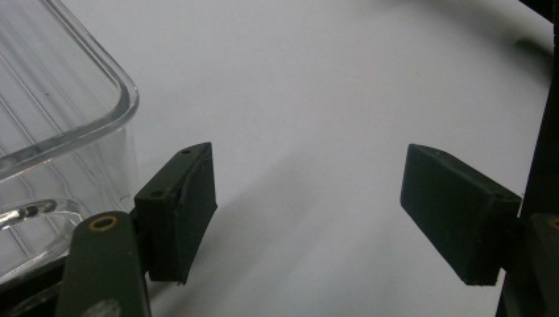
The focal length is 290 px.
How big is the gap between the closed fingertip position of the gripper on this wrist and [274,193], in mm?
40

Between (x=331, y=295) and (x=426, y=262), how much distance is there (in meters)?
0.060

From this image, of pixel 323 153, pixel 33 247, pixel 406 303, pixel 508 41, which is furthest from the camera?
pixel 508 41

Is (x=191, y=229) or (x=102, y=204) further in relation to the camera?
(x=102, y=204)

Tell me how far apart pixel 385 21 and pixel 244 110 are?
0.203 m

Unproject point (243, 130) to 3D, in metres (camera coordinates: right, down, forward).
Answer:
(-0.021, -0.016, 0.162)

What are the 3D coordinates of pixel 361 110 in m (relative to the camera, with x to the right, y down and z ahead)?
(0.058, -0.034, 0.201)

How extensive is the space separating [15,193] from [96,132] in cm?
3.9

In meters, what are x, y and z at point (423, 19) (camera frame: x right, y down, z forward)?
(0.160, -0.155, 0.316)

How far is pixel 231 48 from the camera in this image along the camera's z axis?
19.5 cm

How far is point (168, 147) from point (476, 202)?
0.420 feet

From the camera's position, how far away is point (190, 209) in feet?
0.244

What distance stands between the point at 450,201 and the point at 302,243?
2.90 inches

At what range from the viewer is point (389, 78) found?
23.2cm

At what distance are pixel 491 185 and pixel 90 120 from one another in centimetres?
16.1

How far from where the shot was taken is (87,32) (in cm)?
16.5

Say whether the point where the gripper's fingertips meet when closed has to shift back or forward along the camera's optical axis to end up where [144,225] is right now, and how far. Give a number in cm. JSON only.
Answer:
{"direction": "back", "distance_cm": 4.7}

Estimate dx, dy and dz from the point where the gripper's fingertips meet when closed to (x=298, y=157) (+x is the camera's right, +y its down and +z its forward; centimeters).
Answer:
(0.1, -0.2, 5.1)

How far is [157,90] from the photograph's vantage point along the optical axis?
0.521 ft

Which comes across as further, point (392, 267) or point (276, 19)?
point (276, 19)

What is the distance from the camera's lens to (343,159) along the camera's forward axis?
172 millimetres

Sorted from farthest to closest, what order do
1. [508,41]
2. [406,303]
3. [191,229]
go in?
[508,41]
[406,303]
[191,229]

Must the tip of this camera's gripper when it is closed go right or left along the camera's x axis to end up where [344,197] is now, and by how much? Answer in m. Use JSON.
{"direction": "right", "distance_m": 0.026}

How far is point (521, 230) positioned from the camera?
0.218 feet

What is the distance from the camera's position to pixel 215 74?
0.583 feet

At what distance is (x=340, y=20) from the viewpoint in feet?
0.853

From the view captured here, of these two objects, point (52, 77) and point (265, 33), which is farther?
point (265, 33)
